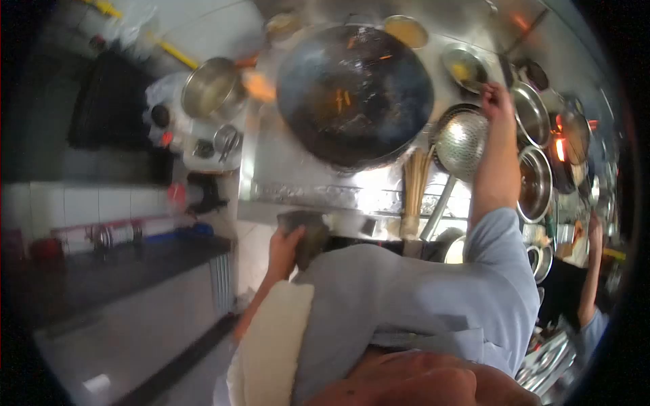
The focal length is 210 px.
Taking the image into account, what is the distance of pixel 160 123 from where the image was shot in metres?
0.92

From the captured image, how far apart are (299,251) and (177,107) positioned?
1.11m

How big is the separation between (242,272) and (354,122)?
1301 mm

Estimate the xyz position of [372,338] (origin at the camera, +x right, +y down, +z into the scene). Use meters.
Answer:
(0.059, 0.151, 0.172)

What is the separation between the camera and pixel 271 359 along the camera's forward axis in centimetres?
17.5

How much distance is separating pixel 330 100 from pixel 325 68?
11.1cm

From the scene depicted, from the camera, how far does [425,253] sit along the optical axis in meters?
0.88

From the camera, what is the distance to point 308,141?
62.8cm

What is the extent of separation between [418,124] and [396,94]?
0.12 meters

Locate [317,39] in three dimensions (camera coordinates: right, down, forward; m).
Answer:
(0.005, -0.494, 0.538)

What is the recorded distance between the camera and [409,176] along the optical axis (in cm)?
57.9

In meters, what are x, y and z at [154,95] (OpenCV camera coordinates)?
(-0.956, -0.576, 0.844)

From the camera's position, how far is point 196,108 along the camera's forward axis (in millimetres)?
781

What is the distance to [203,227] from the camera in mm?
1308

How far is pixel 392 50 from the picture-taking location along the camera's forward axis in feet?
1.70

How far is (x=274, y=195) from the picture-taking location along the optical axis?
0.73m

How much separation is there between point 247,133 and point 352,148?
0.40 meters

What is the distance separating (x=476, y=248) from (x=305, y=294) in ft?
0.89
